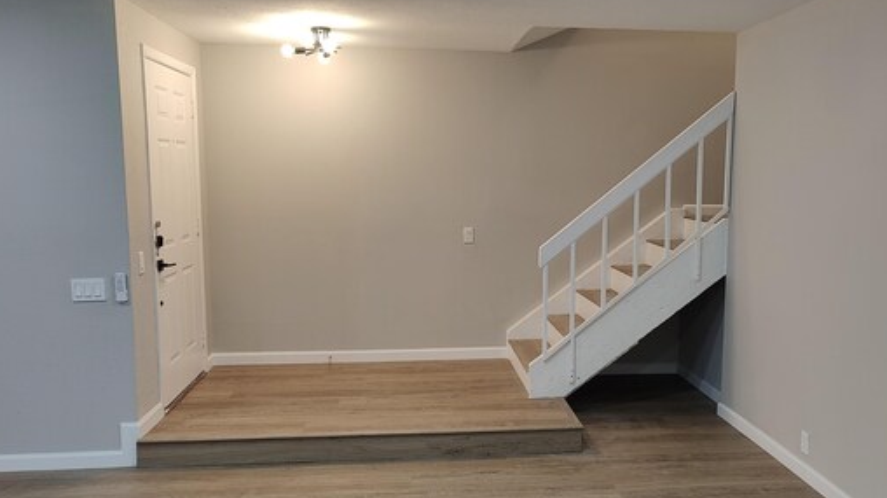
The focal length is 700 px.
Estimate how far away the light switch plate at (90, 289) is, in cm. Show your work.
Edge pixels: (70, 289), (107, 289)
True size ≈ 18.9 cm
Apparent size = 107 - 70 = 37 px
Depth = focal length * true size / apparent size = 700 * 18.9 / 37 = 357.6 cm
